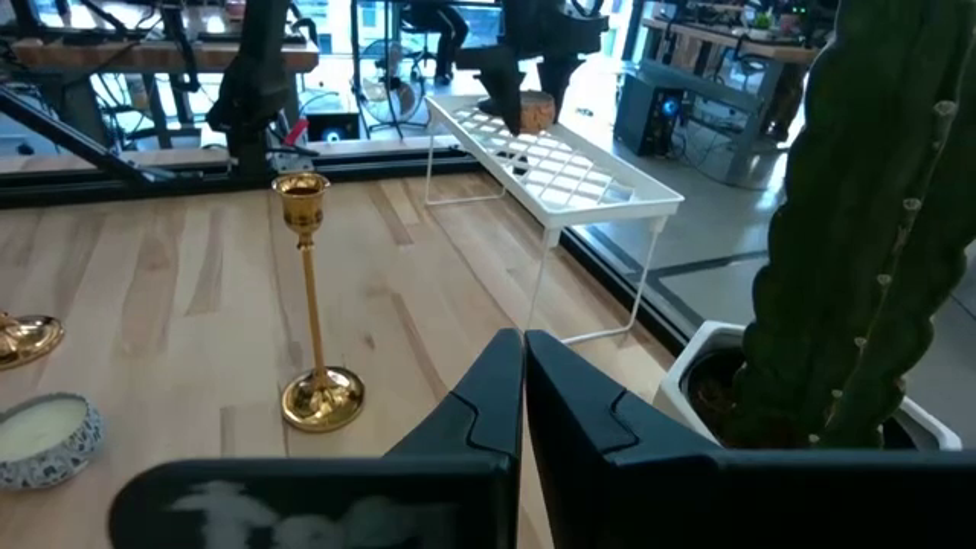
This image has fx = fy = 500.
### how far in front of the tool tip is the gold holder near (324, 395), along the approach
Approximately 9.2 inches.

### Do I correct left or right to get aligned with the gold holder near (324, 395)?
Left.

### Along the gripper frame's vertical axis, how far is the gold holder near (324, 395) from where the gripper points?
Down 6.8 inches.

